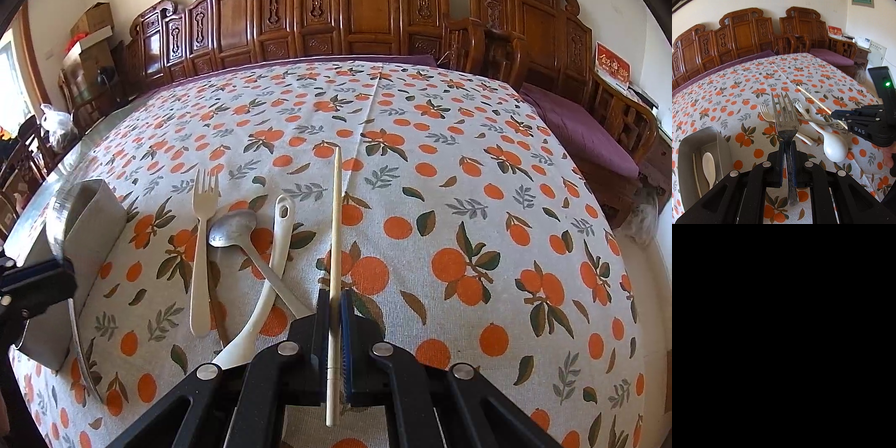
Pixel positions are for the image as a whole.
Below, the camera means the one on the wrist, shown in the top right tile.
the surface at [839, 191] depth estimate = 5 cm.
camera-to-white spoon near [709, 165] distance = 15 cm.
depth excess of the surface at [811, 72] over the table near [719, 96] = 9 cm.
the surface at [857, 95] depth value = 32 cm.
